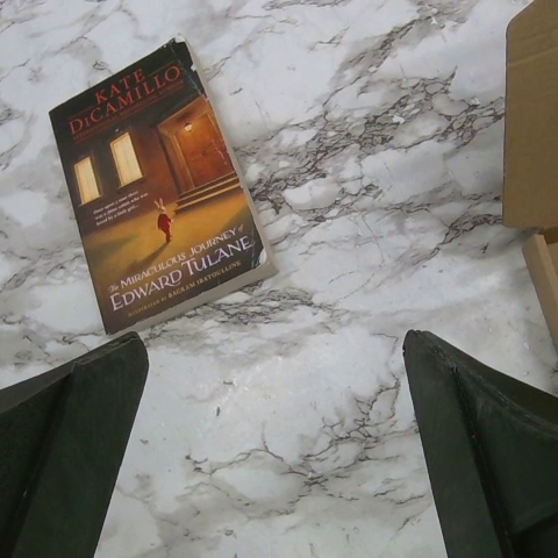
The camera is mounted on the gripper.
Rotating the image by a half turn, which half holds the dark book, left or right?
(A) left (B) right
B

To tow the dark book toward the nearer side edge of the picture, do you pull it left?
(A) yes (B) no
A

